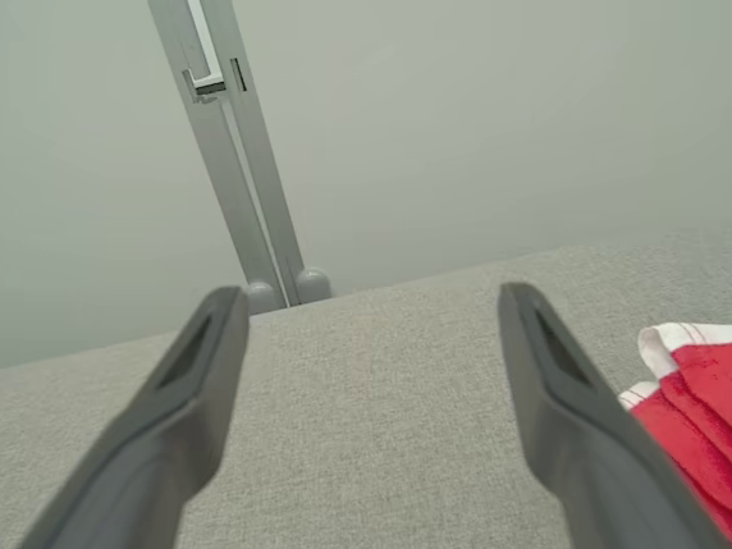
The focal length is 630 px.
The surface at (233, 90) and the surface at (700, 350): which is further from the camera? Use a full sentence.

Of the two, the surface at (233, 90) and the surface at (700, 350), the farther is the surface at (233, 90).

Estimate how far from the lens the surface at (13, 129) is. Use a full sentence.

The estimated depth of the surface at (13, 129) from the camera is 26.1 in.

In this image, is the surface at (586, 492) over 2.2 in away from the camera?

Yep.

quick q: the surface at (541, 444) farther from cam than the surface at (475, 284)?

Nope.

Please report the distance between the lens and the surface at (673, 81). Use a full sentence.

The surface at (673, 81) sits 27.6 in from the camera.

